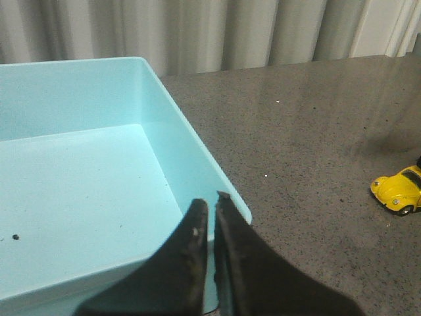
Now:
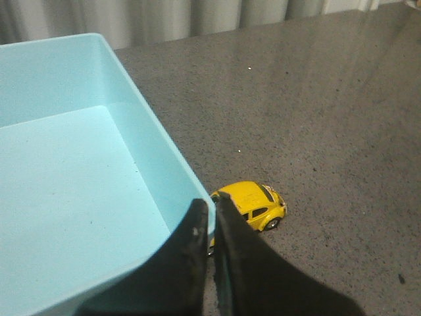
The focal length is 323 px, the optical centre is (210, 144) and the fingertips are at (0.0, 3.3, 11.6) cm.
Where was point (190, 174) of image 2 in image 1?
[228, 185]
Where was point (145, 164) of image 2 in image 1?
[176, 179]
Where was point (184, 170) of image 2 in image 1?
[221, 182]
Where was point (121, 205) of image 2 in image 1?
[150, 213]
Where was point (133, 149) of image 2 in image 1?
[164, 164]
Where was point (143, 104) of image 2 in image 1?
[182, 119]
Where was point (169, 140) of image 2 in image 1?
[207, 152]
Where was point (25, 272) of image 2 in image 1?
[57, 264]
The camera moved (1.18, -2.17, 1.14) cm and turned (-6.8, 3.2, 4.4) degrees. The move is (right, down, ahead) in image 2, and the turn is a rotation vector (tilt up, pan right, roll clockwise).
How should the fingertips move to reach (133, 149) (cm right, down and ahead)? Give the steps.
Same point in image 1: (164, 164)
Lens distortion: small
Corrected for the turn = (164, 164) rotated by (6.8, -3.2, -4.4) degrees = (146, 130)
Disparity in y = 130 - 149 = -19 px
Pixels from centre = 130 - 144 = -14 px
Depth = (focal length * move down - pixels from centre * move ahead) / disparity = (323 * (-2.17) - (-14) * 1.14) / (-19) = (-700.91 - (-15.96)) / (-19) = -684.95 / (-19) = 36.1 cm
Right of the camera = (x - centre x) * depth / focal length = (133 - 210) * 36.1 / 323 = -8.6 cm
Down from the camera = (y - centre y) * depth / focal length = (149 - 144) * 36.1 / 323 = 0.6 cm
Offset = (right, down, depth) - fingertips = (-8.6, 0.6, 36.1) - (0.0, 3.3, 11.6) = (-8.6, -2.7, 24.5) cm
Between the fingers? no
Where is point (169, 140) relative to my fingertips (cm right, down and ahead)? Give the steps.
Same point in image 1: (207, 152)
Lens distortion: small
Corrected for the turn = (207, 152) rotated by (6.8, -3.2, -4.4) degrees = (188, 114)
Disparity in y = 114 - 140 = -26 px
Pixels from centre = 114 - 144 = -30 px
Depth = (focal length * move down - pixels from centre * move ahead) / disparity = (323 * (-2.17) - (-30) * 1.14) / (-26) = (-700.91 - (-34.2)) / (-26) = -666.71 / (-26) = 25.6 cm
Right of the camera = (x - centre x) * depth / focal length = (169 - 210) * 25.6 / 323 = -3.2 cm
Down from the camera = (y - centre y) * depth / focal length = (140 - 144) * 25.6 / 323 = -0.3 cm
Offset = (right, down, depth) - fingertips = (-3.2, -0.3, 25.6) - (0.0, 3.3, 11.6) = (-3.2, -3.6, 14.0) cm
Between the fingers? no
